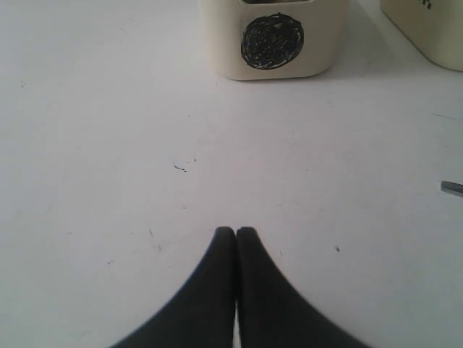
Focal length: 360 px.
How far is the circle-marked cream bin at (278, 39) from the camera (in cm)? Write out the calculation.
True size ~ 14.9 cm
Edge pixels: (206, 39), (338, 39)
Apparent size = 338 - 206 = 132 px
Distance from the camera = focal length * true size / apparent size = 360 * 14.9 / 132 = 40.6 cm
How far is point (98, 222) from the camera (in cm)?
28.2
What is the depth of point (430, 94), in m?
0.39
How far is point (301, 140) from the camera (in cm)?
34.7
